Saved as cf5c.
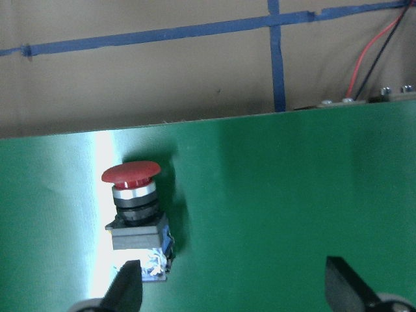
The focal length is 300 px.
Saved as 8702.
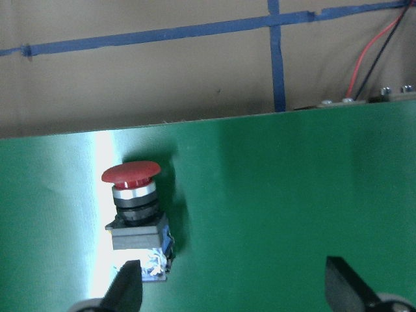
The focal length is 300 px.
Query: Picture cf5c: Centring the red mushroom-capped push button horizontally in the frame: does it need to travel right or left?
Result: right
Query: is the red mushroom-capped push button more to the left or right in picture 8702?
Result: left
